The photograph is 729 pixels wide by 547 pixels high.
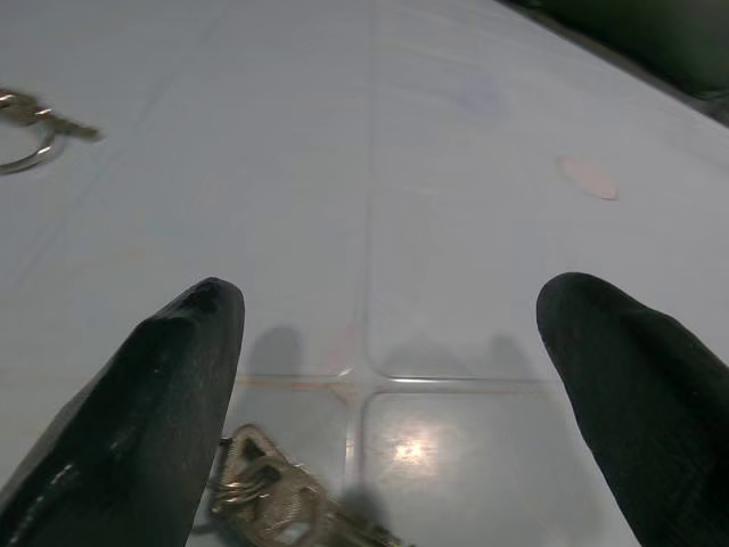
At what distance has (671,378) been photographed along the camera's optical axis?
0.065 metres

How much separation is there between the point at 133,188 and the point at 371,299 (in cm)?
9.5

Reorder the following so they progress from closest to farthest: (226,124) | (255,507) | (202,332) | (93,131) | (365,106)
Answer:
(202,332) → (255,507) → (93,131) → (226,124) → (365,106)

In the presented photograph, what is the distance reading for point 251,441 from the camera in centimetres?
11.9

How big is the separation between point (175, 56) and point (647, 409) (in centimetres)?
25.8

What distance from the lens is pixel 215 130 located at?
20.7cm

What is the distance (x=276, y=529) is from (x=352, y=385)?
0.046 m

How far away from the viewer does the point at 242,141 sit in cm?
20.9

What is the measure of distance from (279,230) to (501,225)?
4.61 inches

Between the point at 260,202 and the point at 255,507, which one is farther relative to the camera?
the point at 260,202

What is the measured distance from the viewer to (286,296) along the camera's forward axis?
0.156 m

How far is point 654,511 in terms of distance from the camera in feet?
0.220

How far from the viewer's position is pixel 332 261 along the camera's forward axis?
175 millimetres

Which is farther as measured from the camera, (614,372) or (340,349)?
(340,349)

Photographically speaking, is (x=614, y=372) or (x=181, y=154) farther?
(x=181, y=154)

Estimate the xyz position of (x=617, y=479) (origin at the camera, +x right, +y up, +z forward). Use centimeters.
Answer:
(4.2, -3.5, 7.6)

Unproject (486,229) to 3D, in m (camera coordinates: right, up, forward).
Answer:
(0.060, 0.018, 0.227)

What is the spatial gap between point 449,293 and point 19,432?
14.0 centimetres

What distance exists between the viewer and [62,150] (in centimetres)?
16.7

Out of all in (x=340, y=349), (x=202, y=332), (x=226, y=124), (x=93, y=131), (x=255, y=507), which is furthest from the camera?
(x=226, y=124)

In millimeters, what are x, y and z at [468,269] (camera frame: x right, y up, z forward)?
(45, -1, 200)

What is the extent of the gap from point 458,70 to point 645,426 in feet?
1.185

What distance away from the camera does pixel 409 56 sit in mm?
359
